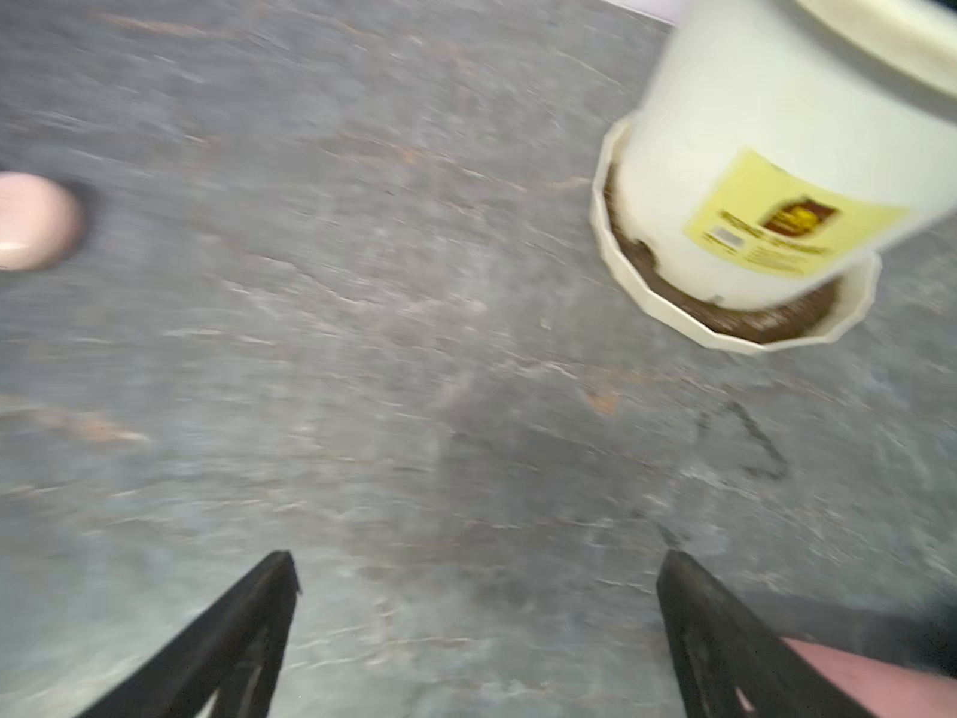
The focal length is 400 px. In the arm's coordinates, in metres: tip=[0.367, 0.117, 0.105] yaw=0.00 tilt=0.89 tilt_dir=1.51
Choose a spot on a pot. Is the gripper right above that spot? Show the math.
Pot: pixel (766, 124)
Where the gripper would land: (458, 561)
Offset right in the image ≈ 0.102 m
Offset up in the image ≈ 0.135 m
Image right, in the arm's axes = (cos(yaw), sin(yaw)) = (cos(0.00), sin(0.00)) = (1.000, 0.000)
Image up, in the arm's axes = (-sin(yaw), cos(yaw)) = (0.000, 1.000)
Move = offset right × image right + offset up × image up = 0.102 × (1.000, 0.000) + 0.135 × (0.000, 1.000) = (0.102, 0.135) m
Target = tip + move = (0.367, 0.117) + (0.102, 0.135) = (0.469, 0.252) m
Distance to move = √(0.102² + 0.135²) = 0.169 m
Lined up (within 0.02 m)? 0.169 ≥ 0.02, so no
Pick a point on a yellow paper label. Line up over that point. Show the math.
Yellow paper label: pixel (789, 214)
Where the gripper would land: (458, 561)
Offset right in the image ≈ 0.119 m
Offset up in the image ≈ 0.114 m
Image right, in the arm's axes = (cos(yaw), sin(yaw)) = (cos(0.00), sin(0.00)) = (1.000, 0.000)
Image up, in the arm's axes = (-sin(yaw), cos(yaw)) = (0.000, 1.000)
Move = offset right × image right + offset up × image up = 0.119 × (1.000, 0.000) + 0.114 × (0.000, 1.000) = (0.119, 0.114) m
Target = tip + move = (0.367, 0.117) + (0.119, 0.114) = (0.486, 0.231) m
Distance to move = √(0.119² + 0.114²) = 0.165 m
Lined up before moving (within 0.02 m)? 0.165 ≥ 0.02, so no
